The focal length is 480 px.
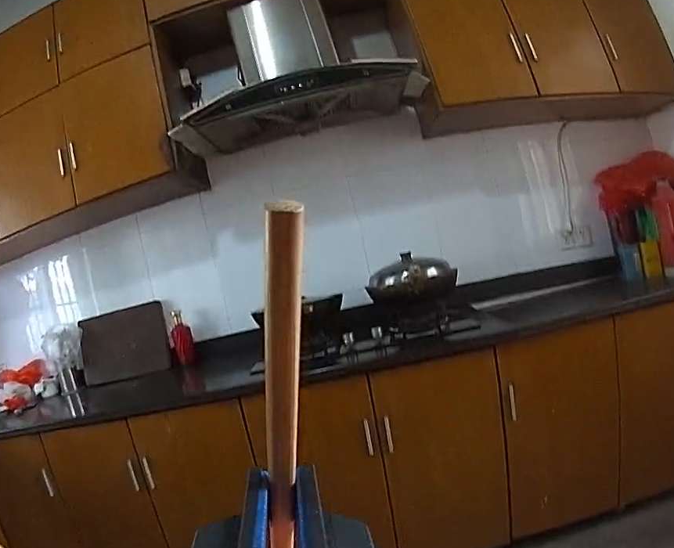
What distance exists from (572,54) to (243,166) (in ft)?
4.578

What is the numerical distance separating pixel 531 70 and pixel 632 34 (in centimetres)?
58.1

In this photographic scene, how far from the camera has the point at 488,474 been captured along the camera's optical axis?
4.426ft

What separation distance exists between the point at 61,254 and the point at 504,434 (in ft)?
6.507

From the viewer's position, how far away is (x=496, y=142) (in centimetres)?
192.3

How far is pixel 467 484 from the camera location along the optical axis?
1.351m

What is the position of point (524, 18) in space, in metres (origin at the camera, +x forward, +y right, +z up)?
(1.546, 0.715, 0.985)

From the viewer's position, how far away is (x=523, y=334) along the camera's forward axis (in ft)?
4.398

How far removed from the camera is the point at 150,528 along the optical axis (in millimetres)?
1370

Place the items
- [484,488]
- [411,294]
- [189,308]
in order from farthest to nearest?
[189,308] → [411,294] → [484,488]

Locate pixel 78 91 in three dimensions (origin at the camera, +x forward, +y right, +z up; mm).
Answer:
(1590, -957, 753)

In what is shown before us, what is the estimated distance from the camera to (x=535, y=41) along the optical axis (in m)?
1.545

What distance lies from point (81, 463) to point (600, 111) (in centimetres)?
243.9

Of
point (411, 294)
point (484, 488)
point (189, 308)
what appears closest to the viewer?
point (484, 488)

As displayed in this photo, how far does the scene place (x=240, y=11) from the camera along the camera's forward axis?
1631mm

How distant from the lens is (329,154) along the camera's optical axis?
194.4 cm

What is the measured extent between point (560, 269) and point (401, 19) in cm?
116.4

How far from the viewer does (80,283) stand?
1.980 meters

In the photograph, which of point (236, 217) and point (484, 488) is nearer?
point (484, 488)

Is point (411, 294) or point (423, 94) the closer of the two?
point (411, 294)

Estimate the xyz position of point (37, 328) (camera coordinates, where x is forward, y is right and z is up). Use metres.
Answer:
(1.985, -1.425, -0.213)

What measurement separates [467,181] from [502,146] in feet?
0.750

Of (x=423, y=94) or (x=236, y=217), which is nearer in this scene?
(x=423, y=94)
